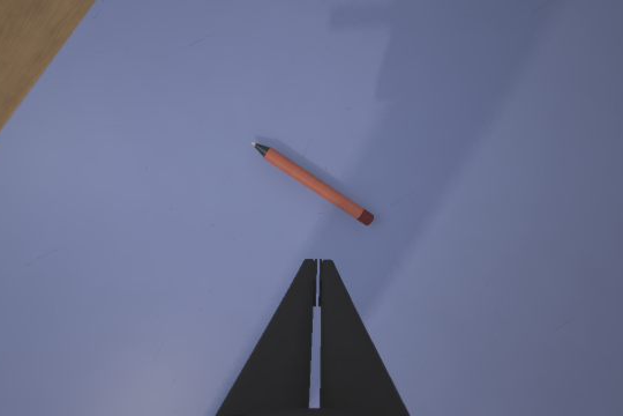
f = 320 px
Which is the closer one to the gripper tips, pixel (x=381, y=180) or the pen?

the pen

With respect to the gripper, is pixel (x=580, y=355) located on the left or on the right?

right

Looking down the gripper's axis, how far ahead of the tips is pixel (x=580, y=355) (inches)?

about 4.0 inches

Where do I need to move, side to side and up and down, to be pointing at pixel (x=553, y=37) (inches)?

right by 7.8 inches and up by 4.2 inches

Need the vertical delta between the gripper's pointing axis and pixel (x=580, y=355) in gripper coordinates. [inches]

down by 6.6 inches

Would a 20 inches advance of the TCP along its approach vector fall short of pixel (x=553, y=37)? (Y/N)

N

